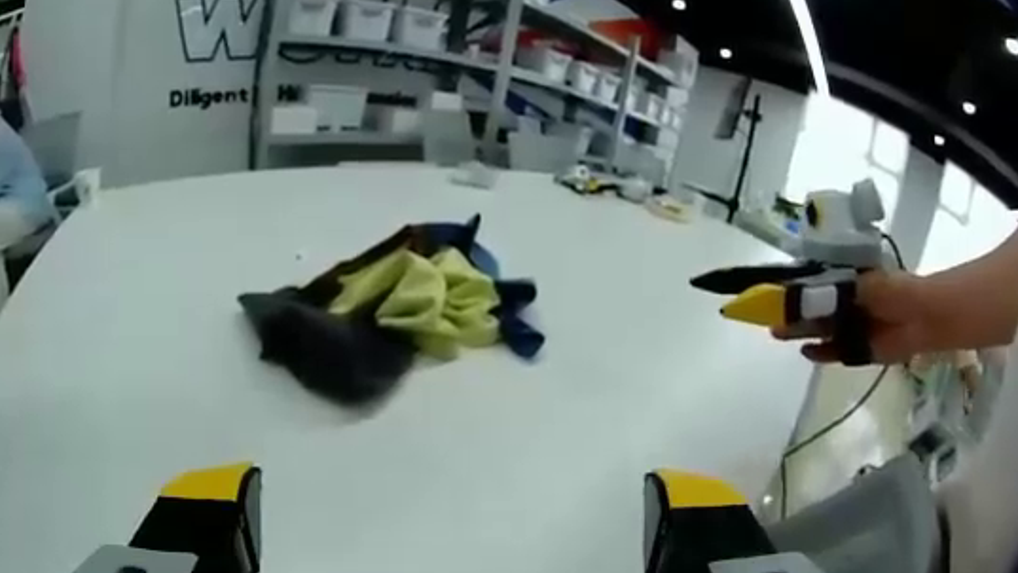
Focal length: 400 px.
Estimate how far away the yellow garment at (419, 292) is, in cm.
41.9
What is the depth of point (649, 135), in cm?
428.5
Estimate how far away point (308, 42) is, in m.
1.68
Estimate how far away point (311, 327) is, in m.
0.32
